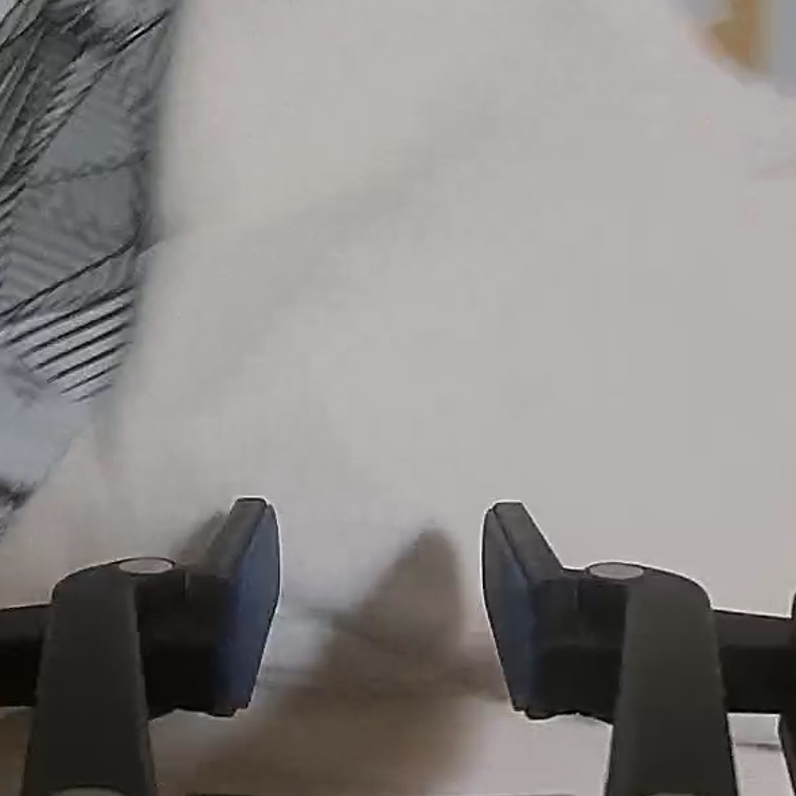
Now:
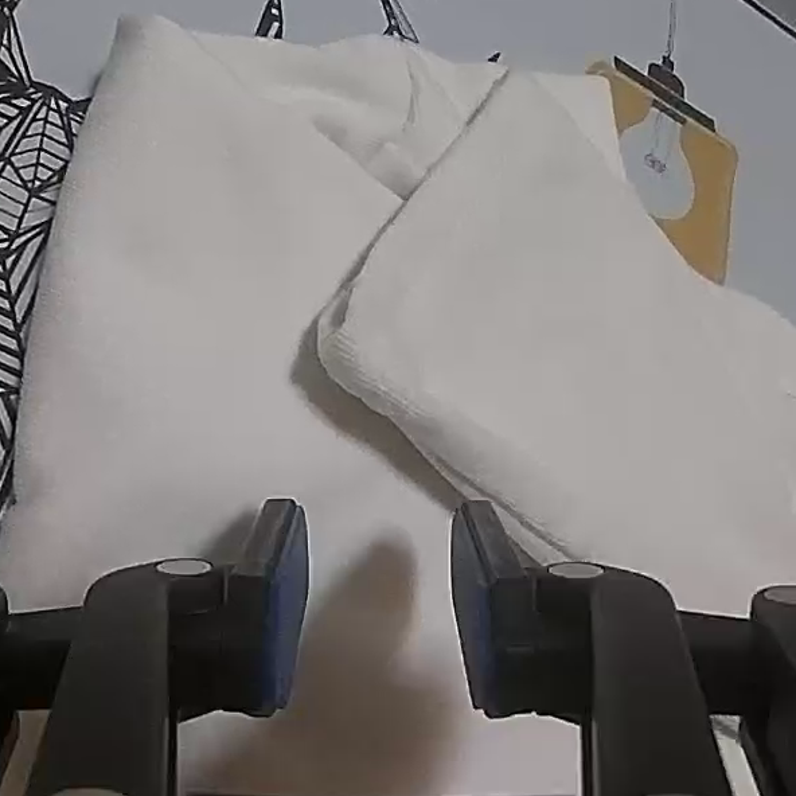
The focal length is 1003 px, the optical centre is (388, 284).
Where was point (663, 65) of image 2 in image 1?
out of view
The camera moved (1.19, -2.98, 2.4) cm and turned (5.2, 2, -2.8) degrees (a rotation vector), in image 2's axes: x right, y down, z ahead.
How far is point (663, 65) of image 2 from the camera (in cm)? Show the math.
Same point in image 1: out of view, so can't triangulate
Estimated depth ≈ 30.9 cm
